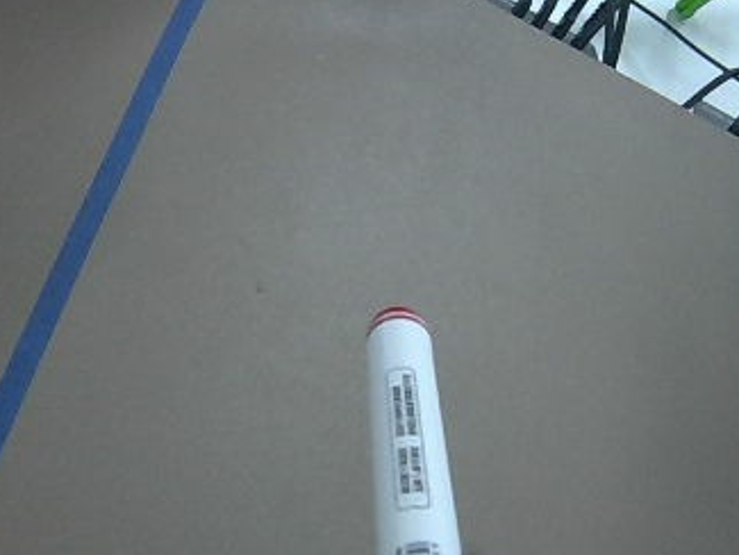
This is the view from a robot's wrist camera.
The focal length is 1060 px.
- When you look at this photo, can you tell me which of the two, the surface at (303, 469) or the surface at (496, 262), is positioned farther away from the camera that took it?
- The surface at (496, 262)
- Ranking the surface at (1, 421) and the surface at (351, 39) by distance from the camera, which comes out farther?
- The surface at (351, 39)
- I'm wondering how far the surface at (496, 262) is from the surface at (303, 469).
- 14.4 cm
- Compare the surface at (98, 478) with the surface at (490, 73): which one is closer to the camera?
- The surface at (98, 478)
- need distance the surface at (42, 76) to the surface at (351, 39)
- 15.2 cm
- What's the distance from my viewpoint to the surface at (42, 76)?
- 43.4 cm
